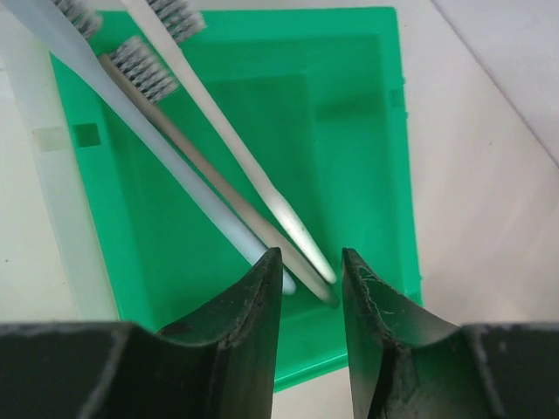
the spot at pixel 312,395 z-depth:
9.7 in.
the spot at pixel 327,215 z-depth:
8.7 in.
the spot at pixel 122,268 z-depth:
4.9 in.
the spot at pixel 159,283 z-depth:
8.0 in.
the spot at pixel 530,122 z-depth:
10.3 in.
the spot at pixel 67,198 z-depth:
7.4 in.
camera-to-spot at pixel 385,298 distance:
3.5 in.
